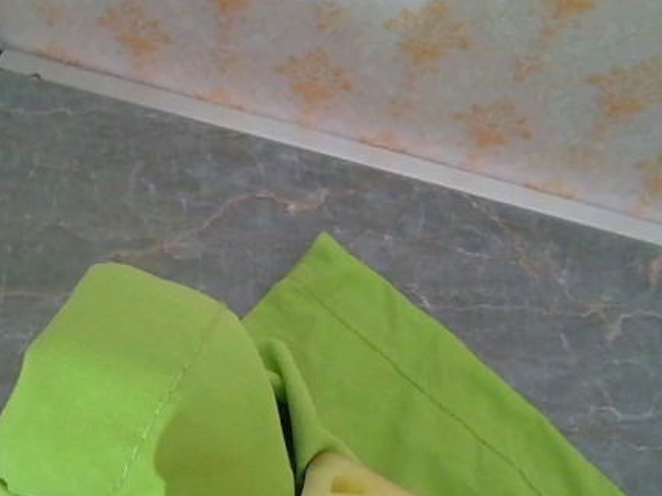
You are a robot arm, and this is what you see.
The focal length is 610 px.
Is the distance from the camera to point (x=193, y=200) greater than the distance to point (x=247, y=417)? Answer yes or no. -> yes
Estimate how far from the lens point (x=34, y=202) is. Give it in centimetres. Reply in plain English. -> In camera coordinates, point (x=34, y=202) has a depth of 41.4 cm.
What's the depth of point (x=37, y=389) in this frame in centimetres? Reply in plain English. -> The depth at point (x=37, y=389) is 8.0 cm.
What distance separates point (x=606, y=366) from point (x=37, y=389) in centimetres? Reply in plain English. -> The segment joining point (x=606, y=366) and point (x=37, y=389) has a length of 42.4 cm.
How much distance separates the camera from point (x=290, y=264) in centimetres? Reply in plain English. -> The depth of point (x=290, y=264) is 42.6 cm.
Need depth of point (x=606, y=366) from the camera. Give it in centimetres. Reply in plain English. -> Looking through the camera, point (x=606, y=366) is about 43.0 cm away.
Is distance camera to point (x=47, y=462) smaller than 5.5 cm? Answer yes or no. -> no
